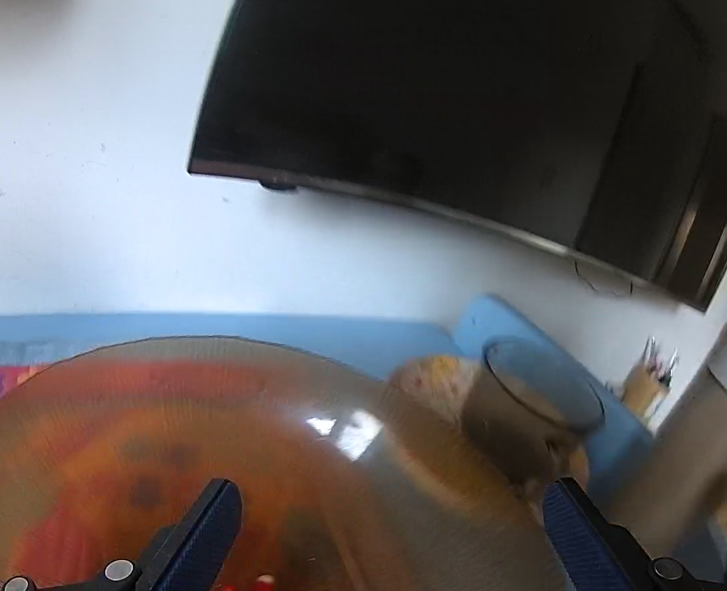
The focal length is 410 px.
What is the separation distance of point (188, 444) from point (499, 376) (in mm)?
216

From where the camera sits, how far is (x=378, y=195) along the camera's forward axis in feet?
0.931

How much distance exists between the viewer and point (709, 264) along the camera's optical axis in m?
0.563

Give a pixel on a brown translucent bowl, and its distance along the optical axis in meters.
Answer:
(116,430), 0.216 meters

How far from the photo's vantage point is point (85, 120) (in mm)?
253

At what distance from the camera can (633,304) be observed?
27.55 inches

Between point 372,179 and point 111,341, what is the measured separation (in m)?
0.237

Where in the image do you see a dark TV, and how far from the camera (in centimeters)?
(485, 62), 25.6 centimeters

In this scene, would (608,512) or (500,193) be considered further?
(500,193)

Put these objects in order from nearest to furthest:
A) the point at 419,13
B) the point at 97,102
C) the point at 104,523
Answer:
the point at 104,523, the point at 419,13, the point at 97,102

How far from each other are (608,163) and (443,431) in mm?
313

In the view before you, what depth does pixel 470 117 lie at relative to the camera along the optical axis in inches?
10.89

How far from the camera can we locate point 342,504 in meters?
0.220

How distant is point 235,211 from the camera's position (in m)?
0.348

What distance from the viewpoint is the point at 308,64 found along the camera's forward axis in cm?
22.1

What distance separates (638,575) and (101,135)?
0.386 meters

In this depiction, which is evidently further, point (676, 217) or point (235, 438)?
point (676, 217)

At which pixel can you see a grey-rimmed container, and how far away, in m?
(531, 410), 0.241 m

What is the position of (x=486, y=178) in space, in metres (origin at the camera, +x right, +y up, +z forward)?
(0.095, 0.095, 0.309)

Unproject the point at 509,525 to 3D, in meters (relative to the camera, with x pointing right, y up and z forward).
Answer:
(0.083, -0.128, 0.197)
